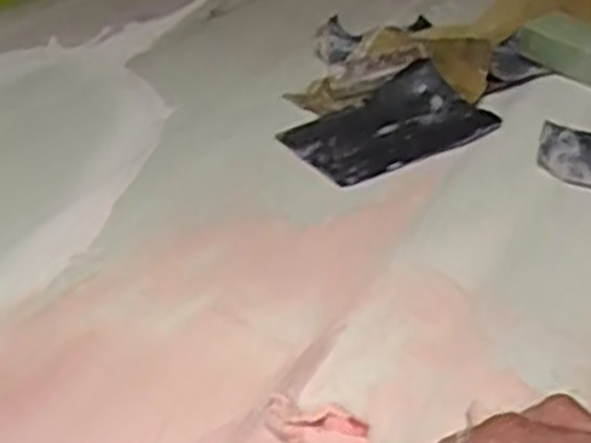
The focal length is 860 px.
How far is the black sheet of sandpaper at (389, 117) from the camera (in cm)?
67.0
